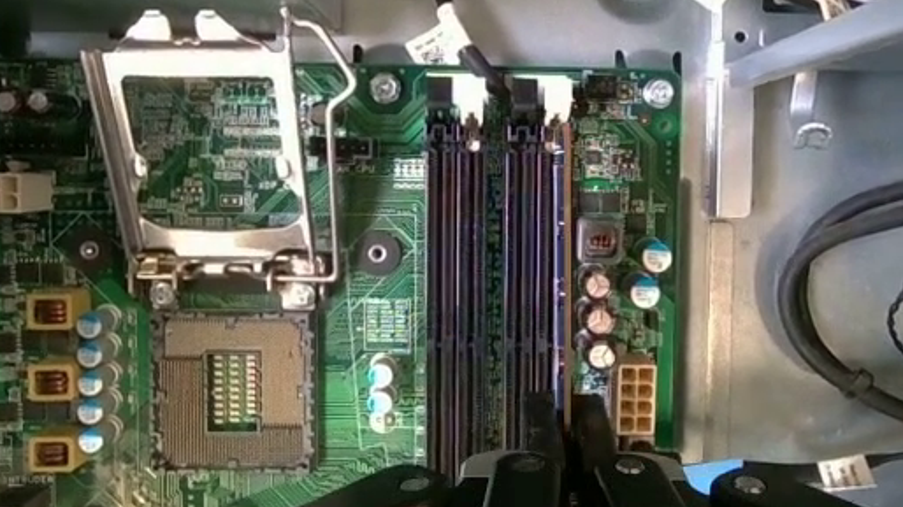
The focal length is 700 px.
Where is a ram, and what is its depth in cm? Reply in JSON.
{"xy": [564, 279], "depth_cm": 17.3}
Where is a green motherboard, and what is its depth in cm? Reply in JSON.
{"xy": [366, 299], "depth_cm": 18.3}
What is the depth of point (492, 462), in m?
0.122
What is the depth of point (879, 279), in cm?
20.6
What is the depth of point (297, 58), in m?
0.185
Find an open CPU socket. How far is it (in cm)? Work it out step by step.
Location: (236, 386)
Edge pixels: (153, 392), (311, 392)
Size in the image = 311 - 153 = 158 px
True size: about 4.1 cm
Depth = focal length * true size / size in the image = 700 * 4.1 / 158 = 18.2 cm
